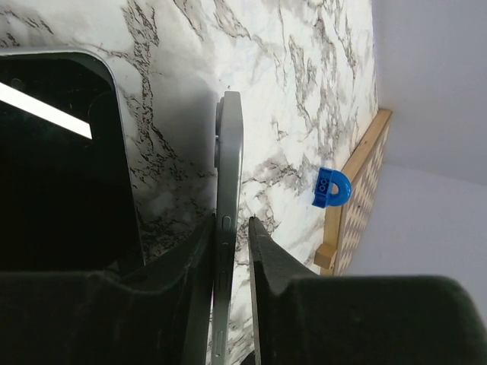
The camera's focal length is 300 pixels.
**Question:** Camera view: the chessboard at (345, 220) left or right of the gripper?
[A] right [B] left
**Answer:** A

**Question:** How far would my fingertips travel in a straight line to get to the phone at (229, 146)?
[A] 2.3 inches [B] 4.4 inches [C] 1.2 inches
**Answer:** A

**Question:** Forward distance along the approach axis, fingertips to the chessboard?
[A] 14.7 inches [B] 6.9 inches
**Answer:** B

